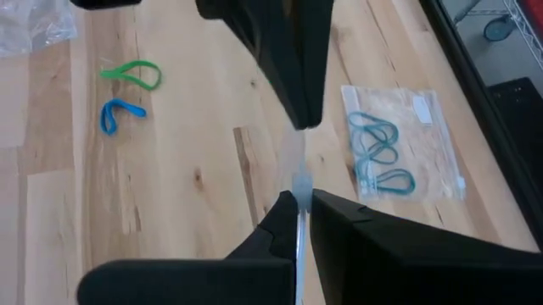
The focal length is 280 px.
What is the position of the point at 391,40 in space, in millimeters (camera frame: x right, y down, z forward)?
(187, -179, 430)

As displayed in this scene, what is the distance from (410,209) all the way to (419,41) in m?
0.277

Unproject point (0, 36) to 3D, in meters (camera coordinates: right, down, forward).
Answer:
(-0.325, -0.140, 0.327)

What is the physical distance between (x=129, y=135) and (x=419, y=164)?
367 mm

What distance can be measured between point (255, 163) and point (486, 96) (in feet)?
1.175

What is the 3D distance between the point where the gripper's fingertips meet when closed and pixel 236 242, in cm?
21.0

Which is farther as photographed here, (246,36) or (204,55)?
(204,55)

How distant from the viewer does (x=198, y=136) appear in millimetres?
329

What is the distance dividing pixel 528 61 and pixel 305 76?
1997 millimetres

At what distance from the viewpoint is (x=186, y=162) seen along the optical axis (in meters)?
0.317

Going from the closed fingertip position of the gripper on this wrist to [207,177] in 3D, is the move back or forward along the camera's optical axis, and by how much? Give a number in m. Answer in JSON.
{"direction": "forward", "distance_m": 0.206}

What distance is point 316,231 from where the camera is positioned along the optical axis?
0.073m

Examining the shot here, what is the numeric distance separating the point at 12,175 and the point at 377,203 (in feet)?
1.327

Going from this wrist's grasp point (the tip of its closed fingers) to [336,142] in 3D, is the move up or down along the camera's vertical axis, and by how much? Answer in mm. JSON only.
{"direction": "up", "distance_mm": 33}

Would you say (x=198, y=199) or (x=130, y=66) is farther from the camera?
(x=130, y=66)

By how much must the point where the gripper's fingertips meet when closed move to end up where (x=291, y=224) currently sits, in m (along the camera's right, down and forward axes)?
(-0.005, 0.001, -0.033)

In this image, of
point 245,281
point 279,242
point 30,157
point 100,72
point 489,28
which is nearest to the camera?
point 245,281

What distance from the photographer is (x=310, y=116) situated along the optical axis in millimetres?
102

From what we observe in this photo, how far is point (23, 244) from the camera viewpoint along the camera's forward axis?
26.5 centimetres

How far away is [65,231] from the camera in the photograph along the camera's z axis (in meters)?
0.274

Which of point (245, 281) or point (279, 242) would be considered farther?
point (279, 242)

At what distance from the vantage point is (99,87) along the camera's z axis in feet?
1.076

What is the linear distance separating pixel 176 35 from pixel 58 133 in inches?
7.34

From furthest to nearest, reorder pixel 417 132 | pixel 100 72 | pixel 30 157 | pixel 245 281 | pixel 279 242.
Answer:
1. pixel 417 132
2. pixel 100 72
3. pixel 30 157
4. pixel 279 242
5. pixel 245 281

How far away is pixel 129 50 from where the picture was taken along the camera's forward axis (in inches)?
13.79

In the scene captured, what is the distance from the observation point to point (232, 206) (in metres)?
0.309

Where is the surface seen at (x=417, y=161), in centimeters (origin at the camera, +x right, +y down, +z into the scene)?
(19.4, 1.0, 36.7)
